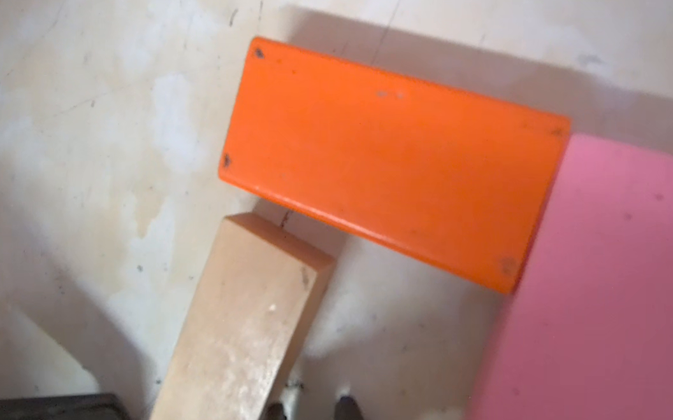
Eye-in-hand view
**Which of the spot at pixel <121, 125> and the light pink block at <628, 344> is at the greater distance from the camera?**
spot at pixel <121, 125>

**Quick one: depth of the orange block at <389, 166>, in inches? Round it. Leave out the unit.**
3

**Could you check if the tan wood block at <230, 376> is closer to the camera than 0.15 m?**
Yep

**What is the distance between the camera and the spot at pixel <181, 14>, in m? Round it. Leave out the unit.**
0.11

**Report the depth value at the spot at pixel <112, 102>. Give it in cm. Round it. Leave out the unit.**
11

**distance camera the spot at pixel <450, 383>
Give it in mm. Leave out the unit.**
93

